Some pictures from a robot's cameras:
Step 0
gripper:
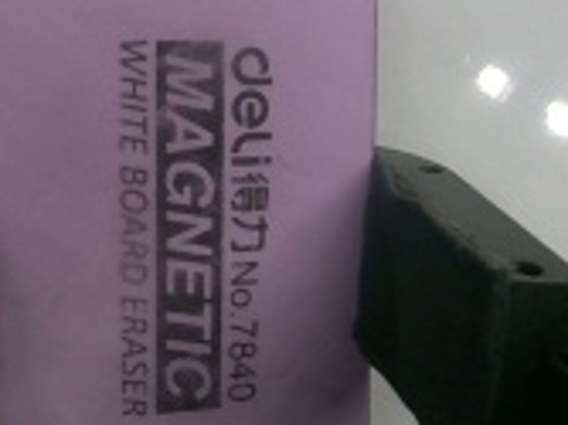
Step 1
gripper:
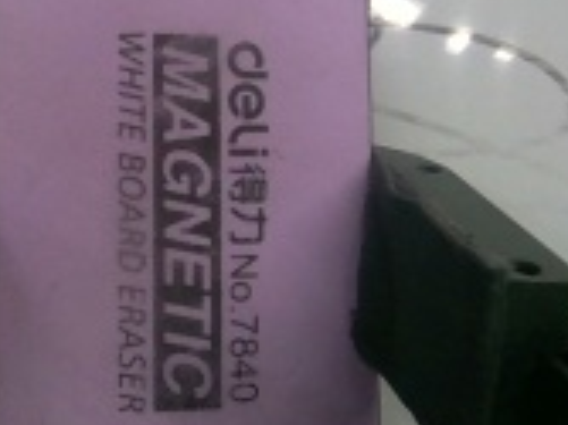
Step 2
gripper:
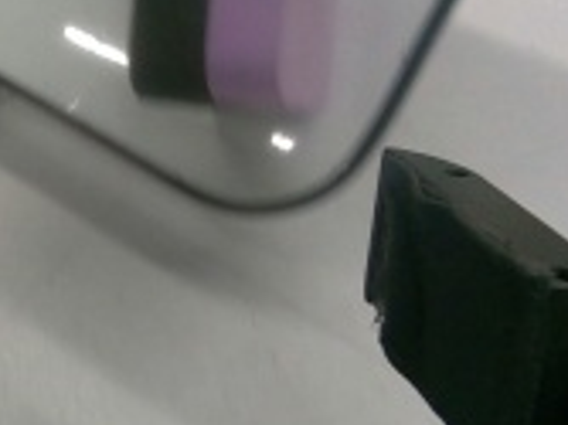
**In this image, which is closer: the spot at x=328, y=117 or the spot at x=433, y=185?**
the spot at x=433, y=185

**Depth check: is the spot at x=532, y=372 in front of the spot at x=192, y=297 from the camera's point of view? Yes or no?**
yes

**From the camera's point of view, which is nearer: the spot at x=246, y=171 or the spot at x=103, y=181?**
the spot at x=246, y=171

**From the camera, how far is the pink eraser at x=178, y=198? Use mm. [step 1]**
91 millimetres

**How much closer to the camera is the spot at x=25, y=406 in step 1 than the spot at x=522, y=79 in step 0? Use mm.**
87 millimetres

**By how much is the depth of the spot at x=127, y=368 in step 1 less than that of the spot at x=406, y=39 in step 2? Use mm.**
78 millimetres

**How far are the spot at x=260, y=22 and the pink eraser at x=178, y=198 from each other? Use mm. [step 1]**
25 millimetres

